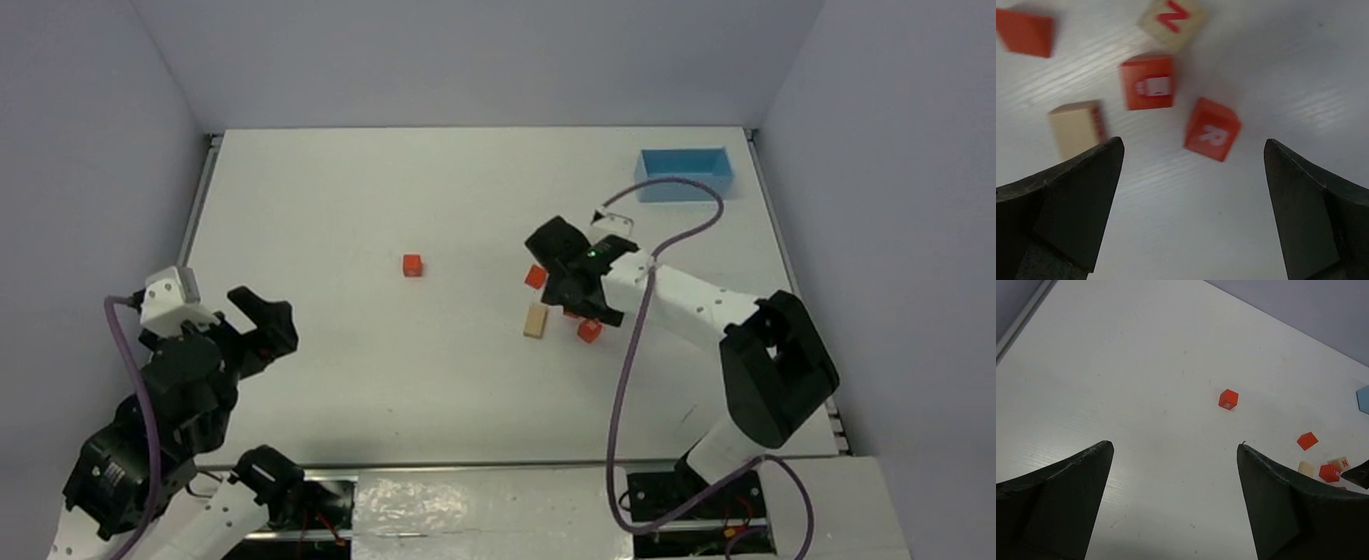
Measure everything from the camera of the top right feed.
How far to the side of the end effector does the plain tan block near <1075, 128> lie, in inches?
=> 3.3 inches to the left
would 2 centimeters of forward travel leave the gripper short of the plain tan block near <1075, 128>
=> yes
